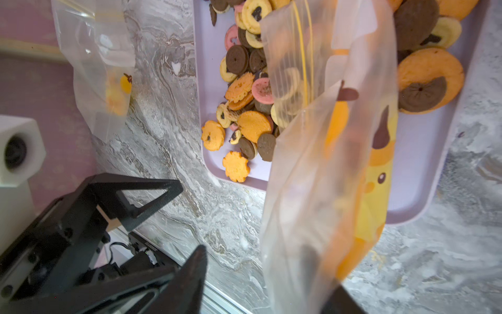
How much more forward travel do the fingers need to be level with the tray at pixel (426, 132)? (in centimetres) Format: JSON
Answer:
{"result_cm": 8.4}
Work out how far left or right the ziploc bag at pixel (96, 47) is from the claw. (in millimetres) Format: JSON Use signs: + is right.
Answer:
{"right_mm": -238}
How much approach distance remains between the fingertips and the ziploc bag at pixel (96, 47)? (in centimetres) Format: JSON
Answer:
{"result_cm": 24.2}
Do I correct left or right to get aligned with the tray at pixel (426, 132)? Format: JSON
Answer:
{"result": "right"}
